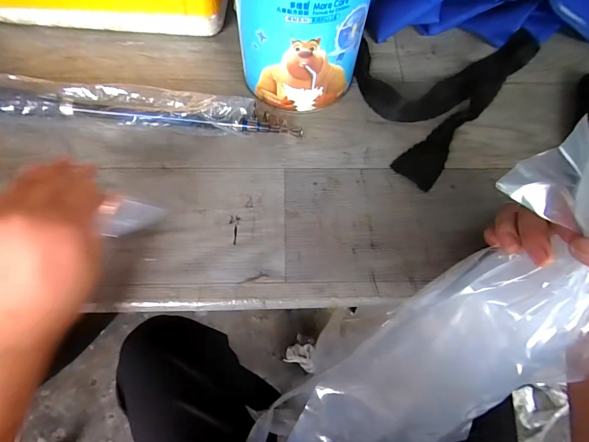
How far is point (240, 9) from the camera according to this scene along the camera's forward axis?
313mm

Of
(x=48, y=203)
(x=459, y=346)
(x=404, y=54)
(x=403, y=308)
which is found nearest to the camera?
(x=48, y=203)

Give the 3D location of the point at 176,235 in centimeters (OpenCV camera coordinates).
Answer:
(-10.7, 1.4, 31.0)

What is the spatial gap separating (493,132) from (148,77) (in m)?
0.388

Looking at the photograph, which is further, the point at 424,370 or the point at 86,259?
the point at 424,370

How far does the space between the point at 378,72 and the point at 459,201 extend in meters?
0.180

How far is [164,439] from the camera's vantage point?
440 mm

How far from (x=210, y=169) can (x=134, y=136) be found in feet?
0.289

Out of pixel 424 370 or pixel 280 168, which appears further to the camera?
pixel 280 168

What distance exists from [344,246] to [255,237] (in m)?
0.082

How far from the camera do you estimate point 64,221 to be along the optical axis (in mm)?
214

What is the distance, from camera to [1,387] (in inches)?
7.99

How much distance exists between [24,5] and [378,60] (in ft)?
1.348

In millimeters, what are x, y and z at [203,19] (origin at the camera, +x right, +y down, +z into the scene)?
(-104, -230, 389)

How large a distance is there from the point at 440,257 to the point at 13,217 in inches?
12.78

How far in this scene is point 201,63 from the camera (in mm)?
397

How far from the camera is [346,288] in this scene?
0.970ft

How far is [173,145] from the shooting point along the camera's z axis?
34.8cm

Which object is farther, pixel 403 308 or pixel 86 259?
pixel 403 308

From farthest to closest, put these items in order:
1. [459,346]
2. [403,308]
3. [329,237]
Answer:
[329,237] > [403,308] > [459,346]

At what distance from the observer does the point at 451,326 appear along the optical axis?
10.17 inches

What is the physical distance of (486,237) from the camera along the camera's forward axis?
0.283 m

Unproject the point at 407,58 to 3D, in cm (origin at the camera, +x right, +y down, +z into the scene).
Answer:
(13.7, -19.7, 41.2)
